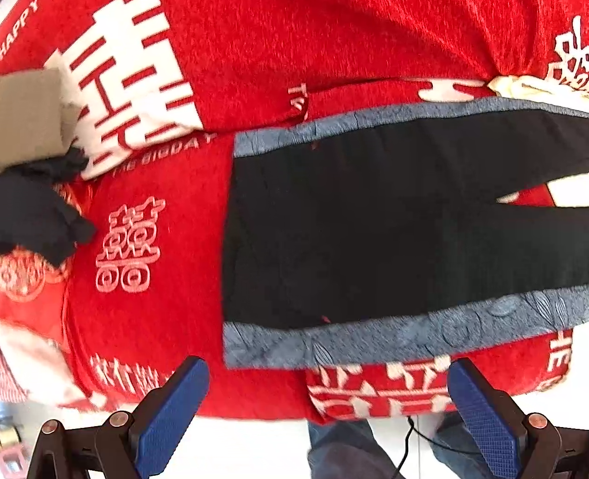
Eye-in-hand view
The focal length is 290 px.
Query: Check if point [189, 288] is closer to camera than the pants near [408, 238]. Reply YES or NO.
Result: NO
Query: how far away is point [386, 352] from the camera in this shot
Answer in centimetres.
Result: 28.6 centimetres
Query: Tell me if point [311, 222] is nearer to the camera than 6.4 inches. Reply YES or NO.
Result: NO
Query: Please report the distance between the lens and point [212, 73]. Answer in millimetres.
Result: 401 millimetres
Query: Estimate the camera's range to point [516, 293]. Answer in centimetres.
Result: 24.4 centimetres
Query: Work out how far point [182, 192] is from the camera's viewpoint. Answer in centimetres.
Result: 46.6 centimetres
